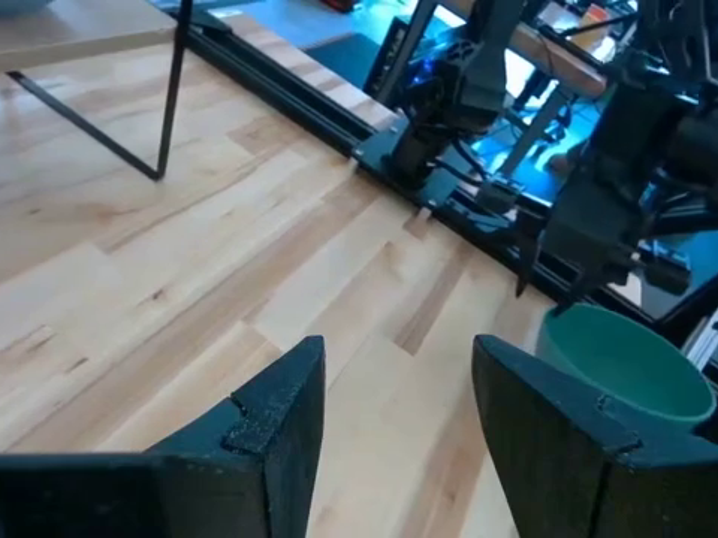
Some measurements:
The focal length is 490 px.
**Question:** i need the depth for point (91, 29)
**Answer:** 12.3 in

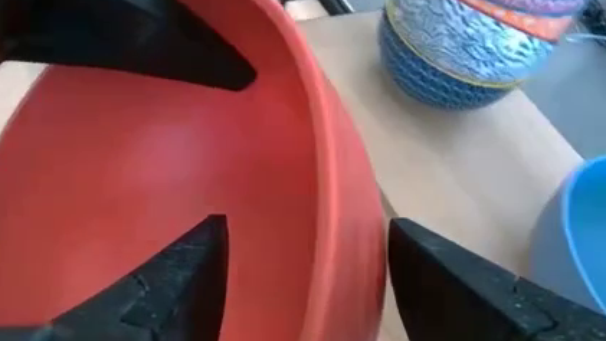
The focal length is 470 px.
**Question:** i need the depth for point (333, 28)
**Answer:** 16.7 in

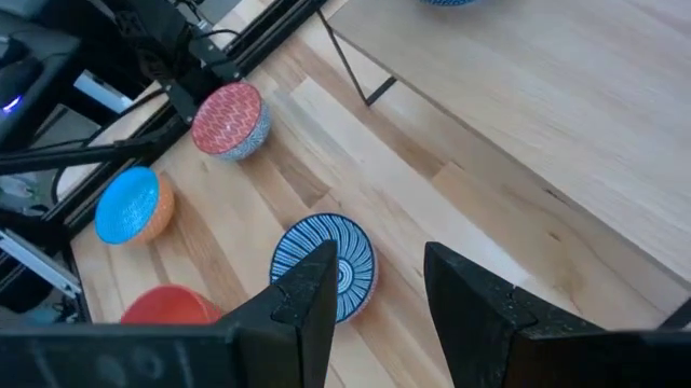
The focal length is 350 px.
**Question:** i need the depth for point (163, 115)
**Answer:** 24.1 in

